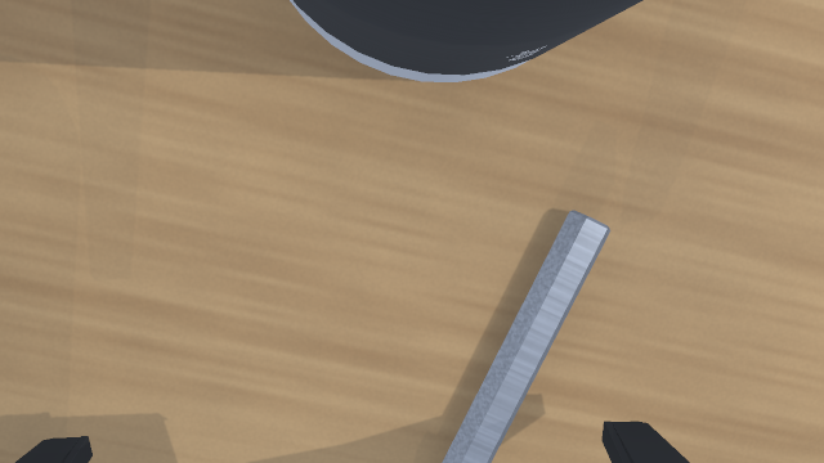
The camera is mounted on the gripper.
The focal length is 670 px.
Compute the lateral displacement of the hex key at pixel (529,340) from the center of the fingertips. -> My estimate is 34 mm right.
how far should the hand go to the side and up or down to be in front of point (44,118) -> Move the gripper 55 mm left and 52 mm up.
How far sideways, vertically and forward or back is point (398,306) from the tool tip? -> 9 mm right, 16 mm up and 19 mm forward, gripper frame.
